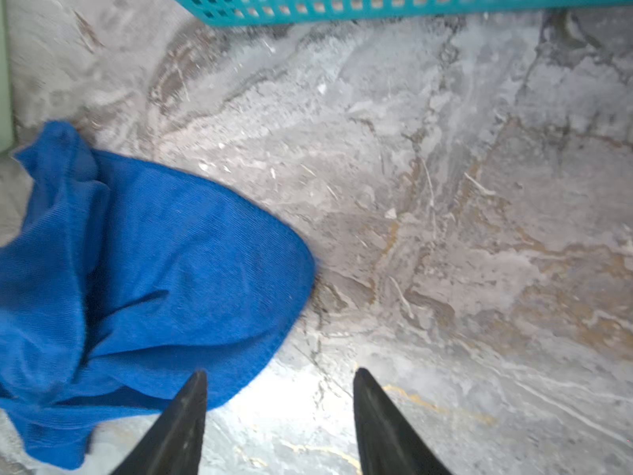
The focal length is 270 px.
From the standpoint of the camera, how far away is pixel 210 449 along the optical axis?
170mm

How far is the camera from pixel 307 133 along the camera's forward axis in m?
0.170

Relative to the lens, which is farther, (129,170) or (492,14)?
(129,170)

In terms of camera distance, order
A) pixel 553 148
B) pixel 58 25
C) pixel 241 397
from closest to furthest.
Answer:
pixel 553 148 < pixel 241 397 < pixel 58 25

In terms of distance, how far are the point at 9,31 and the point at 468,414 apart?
497 millimetres

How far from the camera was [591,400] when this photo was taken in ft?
0.463

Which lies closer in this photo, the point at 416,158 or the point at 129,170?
the point at 416,158

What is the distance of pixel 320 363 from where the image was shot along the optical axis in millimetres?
162

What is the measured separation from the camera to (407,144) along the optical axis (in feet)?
0.524

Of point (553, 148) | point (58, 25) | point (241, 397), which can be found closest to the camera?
point (553, 148)

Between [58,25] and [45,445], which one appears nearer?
[45,445]

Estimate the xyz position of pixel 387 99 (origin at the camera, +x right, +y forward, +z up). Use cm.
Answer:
(4.0, 16.3, 7.6)

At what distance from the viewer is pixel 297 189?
0.557ft

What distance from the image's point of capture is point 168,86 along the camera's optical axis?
191mm

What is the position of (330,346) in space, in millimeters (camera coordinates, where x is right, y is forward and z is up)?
(7, 161, -61)

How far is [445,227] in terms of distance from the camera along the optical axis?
0.154 metres

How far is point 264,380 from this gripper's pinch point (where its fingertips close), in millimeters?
84

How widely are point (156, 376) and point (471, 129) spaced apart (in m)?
0.229

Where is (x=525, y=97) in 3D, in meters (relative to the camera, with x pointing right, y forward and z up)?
(0.105, 0.151, 0.067)

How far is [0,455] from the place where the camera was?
20.4 cm

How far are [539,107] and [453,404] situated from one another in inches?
5.85

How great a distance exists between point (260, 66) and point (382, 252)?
0.143m

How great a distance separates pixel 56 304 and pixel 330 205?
191 mm

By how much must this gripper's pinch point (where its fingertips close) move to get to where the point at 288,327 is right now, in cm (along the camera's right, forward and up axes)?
(-0.4, 6.6, -0.2)

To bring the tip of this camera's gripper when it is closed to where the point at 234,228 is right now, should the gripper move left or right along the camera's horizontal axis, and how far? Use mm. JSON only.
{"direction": "left", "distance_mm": 41}

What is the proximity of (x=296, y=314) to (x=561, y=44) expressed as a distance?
0.624 feet

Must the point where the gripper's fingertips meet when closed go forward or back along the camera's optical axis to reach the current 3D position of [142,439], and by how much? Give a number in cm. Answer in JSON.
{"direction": "back", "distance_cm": 3.9}
